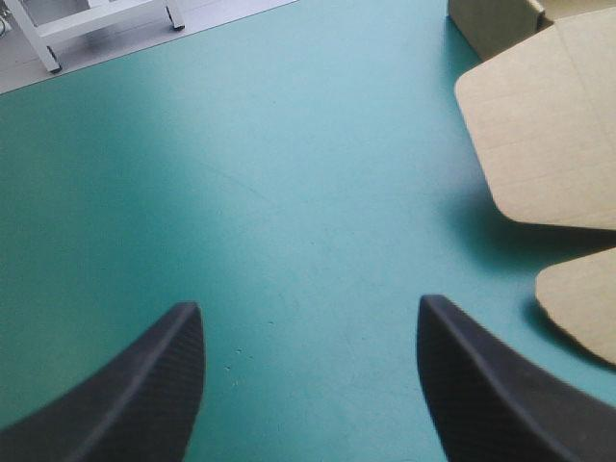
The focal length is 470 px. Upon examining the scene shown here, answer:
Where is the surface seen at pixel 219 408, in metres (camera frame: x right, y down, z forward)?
(-0.055, 0.132, 0.313)

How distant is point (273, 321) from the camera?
1.131 feet

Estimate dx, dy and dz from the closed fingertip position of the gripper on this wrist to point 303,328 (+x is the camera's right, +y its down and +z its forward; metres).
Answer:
(-0.002, 0.055, 0.219)

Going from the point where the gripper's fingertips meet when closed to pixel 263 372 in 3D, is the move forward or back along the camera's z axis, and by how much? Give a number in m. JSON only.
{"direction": "forward", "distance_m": 0.203}

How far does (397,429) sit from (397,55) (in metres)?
0.38

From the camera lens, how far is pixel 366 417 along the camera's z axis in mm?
298

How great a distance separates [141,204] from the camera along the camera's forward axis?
1.416ft

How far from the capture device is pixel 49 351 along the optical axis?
0.35m

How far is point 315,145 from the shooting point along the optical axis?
17.67 inches

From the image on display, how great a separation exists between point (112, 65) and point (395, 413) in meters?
0.50

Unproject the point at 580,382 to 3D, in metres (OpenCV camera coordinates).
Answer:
(0.169, 0.107, 0.294)

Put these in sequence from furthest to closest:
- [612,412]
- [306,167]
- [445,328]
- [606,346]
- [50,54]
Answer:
[50,54]
[306,167]
[606,346]
[445,328]
[612,412]

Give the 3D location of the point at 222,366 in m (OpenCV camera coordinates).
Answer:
(-0.056, 0.110, 0.330)

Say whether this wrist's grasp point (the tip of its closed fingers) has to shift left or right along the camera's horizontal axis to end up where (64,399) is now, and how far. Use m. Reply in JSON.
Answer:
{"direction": "left", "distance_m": 0.040}

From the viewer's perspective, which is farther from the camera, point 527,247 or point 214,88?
point 214,88

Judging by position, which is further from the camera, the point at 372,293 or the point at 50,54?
the point at 50,54

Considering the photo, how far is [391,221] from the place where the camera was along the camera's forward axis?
1.261 feet

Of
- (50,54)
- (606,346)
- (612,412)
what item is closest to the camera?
(612,412)

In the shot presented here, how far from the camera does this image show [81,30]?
1.84 metres

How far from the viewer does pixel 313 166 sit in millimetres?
433

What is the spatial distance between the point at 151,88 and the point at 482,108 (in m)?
0.36

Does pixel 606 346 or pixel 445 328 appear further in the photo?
pixel 606 346

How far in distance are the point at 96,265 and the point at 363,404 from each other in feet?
0.79

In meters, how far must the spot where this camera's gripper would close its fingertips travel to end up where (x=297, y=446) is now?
0.21

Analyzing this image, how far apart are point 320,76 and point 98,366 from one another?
345 mm

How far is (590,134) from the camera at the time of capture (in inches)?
12.70

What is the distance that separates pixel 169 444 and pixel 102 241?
0.35 m
